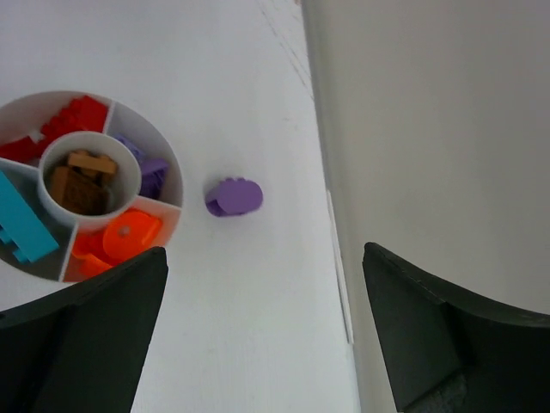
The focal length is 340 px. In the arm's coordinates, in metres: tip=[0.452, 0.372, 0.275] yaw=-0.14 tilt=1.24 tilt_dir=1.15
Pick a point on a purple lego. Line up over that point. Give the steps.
Purple lego: at (237, 197)
Where the gripper would land: (121, 280)
Offset right in the image ≈ 0.109 m
Offset up in the image ≈ 0.096 m
Image right, in the arm's axes = (cos(yaw), sin(yaw)) = (cos(-0.14), sin(-0.14)) = (0.990, -0.140)
Image up, in the arm's axes = (-sin(yaw), cos(yaw)) = (0.140, 0.990)
Move = offset right × image right + offset up × image up = 0.109 × (0.990, -0.140) + 0.096 × (0.140, 0.990) = (0.121, 0.080) m
New position = tip + move = (0.452, 0.372) + (0.121, 0.080) = (0.573, 0.452) m
Distance to move = √(0.121² + 0.080²) = 0.145 m
Lined up to begin with (within 0.02 m)? 0.145 ≥ 0.02, so no
